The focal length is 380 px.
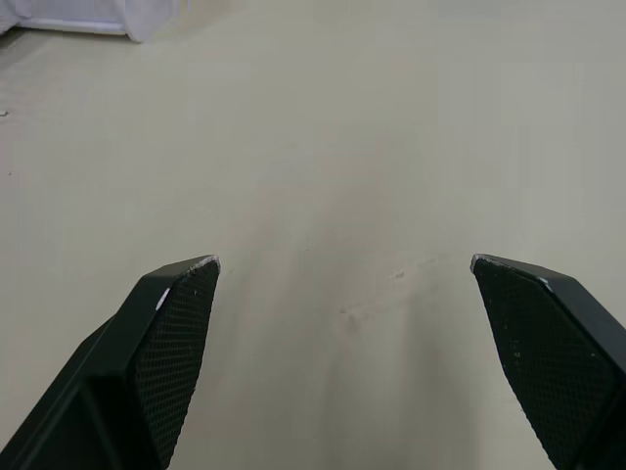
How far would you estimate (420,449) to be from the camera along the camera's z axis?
0.110 meters

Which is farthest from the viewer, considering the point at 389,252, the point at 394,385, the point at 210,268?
the point at 389,252

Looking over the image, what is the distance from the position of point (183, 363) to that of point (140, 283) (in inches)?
0.70

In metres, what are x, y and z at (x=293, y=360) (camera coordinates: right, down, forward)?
(-0.007, 0.045, 0.135)

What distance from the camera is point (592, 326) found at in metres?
0.063

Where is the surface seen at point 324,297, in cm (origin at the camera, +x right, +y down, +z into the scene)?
(0.4, 2.6, 15.1)

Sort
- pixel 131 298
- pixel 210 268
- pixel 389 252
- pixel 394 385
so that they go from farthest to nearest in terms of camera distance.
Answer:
1. pixel 389 252
2. pixel 394 385
3. pixel 210 268
4. pixel 131 298

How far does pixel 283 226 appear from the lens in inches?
6.84

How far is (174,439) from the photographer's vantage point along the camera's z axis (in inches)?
2.78

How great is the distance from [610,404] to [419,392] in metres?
0.070

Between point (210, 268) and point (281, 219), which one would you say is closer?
point (210, 268)

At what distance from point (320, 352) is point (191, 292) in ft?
0.224

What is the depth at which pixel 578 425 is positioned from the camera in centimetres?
6.3

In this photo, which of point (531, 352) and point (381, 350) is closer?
point (531, 352)

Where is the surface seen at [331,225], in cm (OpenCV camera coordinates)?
(0.8, -0.2, 17.1)

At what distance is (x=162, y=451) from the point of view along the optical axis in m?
0.066

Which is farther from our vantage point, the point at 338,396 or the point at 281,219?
the point at 281,219

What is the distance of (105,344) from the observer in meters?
0.060

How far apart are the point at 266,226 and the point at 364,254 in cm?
4.6

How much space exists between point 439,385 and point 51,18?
1.308ft

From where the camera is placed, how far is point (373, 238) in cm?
16.5

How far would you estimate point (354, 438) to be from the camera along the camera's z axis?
0.117 metres
